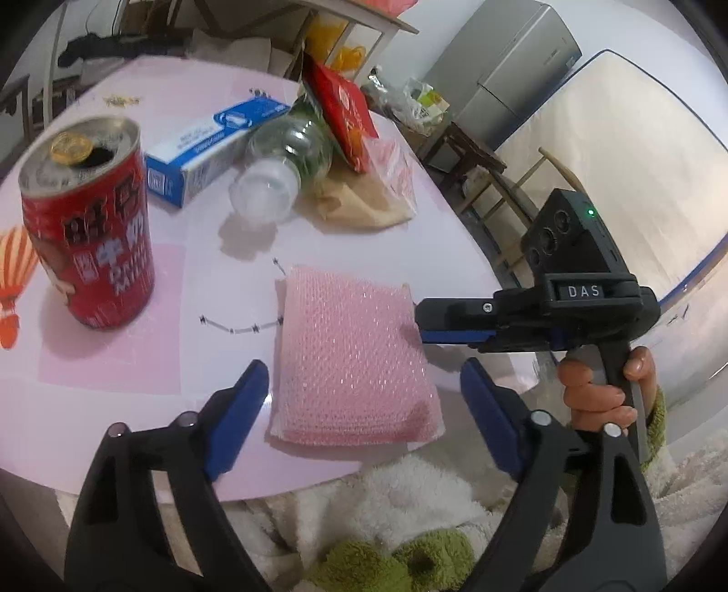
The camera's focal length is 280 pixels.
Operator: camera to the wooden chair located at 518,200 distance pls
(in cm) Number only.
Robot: 109
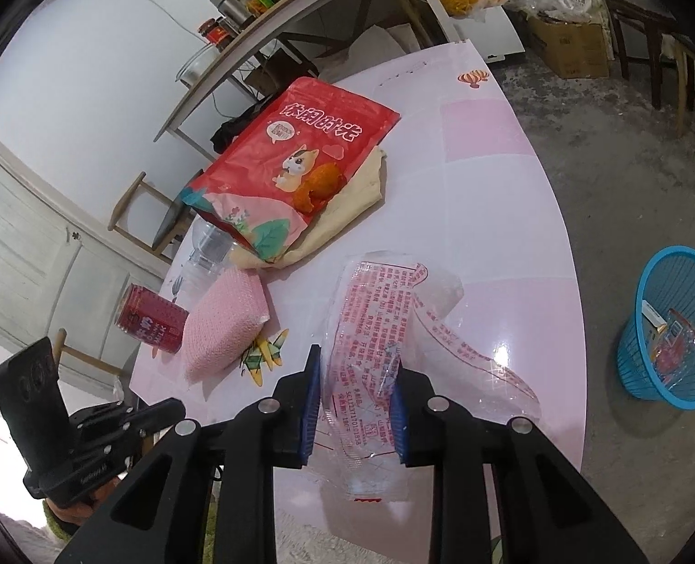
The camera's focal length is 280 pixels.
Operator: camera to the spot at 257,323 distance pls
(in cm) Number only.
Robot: 21
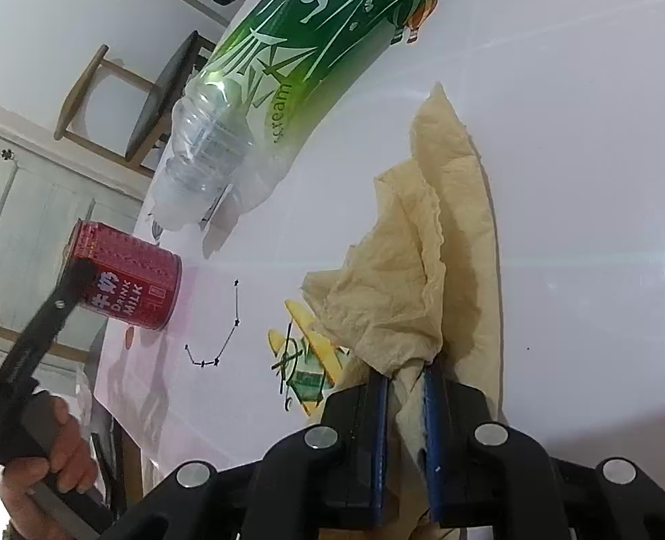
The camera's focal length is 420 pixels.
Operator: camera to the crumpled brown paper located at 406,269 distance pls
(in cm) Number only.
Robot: 12
